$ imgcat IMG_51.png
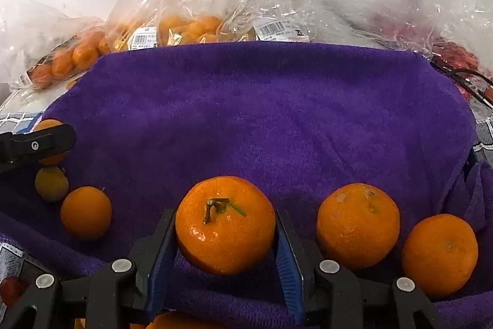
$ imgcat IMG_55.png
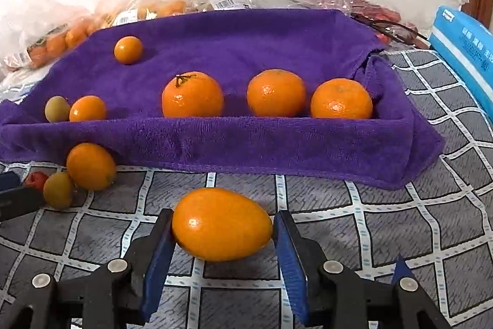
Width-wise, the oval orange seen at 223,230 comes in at 0.04 meters.
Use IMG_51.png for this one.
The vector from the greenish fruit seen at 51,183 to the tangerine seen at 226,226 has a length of 0.14 meters.
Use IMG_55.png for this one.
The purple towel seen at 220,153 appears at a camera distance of 0.15 meters.
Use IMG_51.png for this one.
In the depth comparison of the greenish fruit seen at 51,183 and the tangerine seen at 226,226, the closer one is the tangerine.
